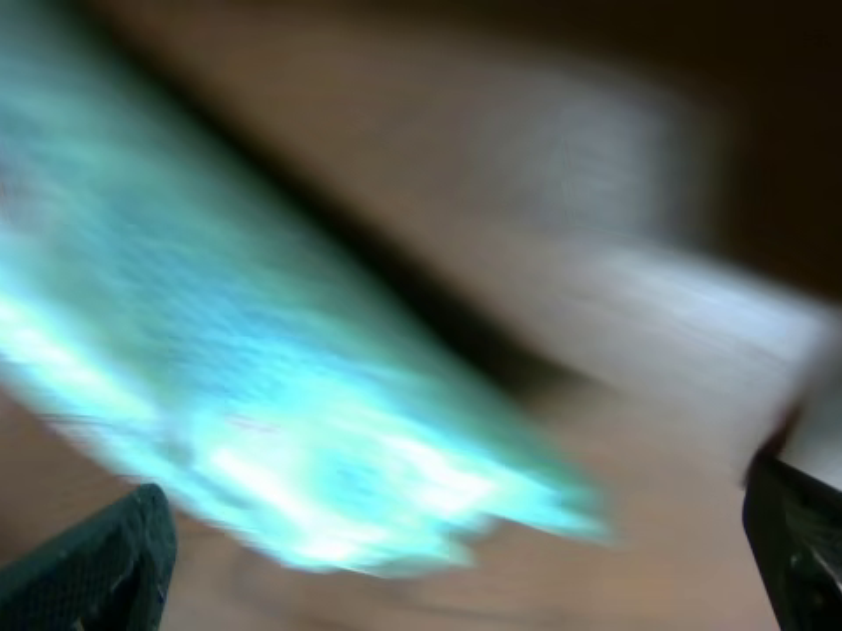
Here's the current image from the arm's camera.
State the distance between the gripper fingertips and the green packet. Report lengths in centimetres. Just the number.
Answer:
2.0
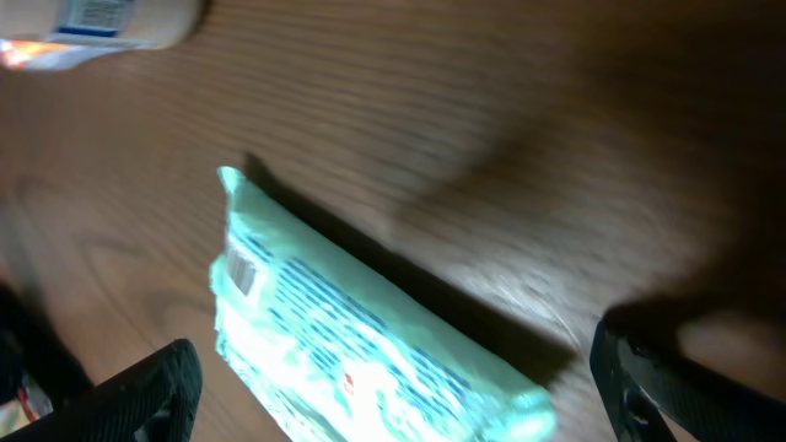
State the distance between the gripper fingertips and the green packet. Report lengths in centimetres. Just the number.
Answer:
2.4
